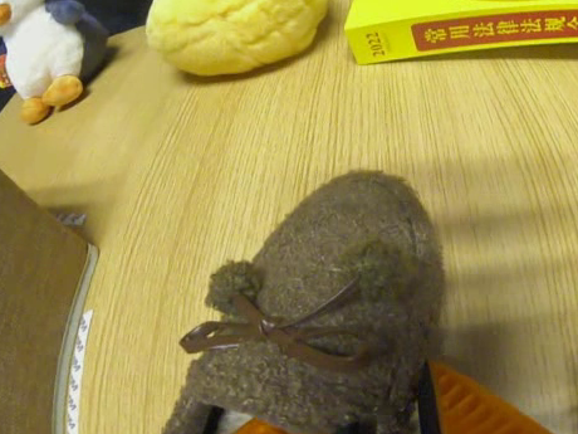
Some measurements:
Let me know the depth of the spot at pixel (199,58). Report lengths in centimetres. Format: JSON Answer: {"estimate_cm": 31.6}
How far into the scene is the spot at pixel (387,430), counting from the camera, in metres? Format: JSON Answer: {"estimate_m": 0.104}
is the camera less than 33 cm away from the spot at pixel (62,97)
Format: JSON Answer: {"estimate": false}
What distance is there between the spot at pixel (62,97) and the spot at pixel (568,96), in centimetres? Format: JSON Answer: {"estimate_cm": 51.1}
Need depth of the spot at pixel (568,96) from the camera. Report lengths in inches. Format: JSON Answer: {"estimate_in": 9.1}
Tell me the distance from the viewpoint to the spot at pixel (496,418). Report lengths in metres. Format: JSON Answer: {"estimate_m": 0.092}
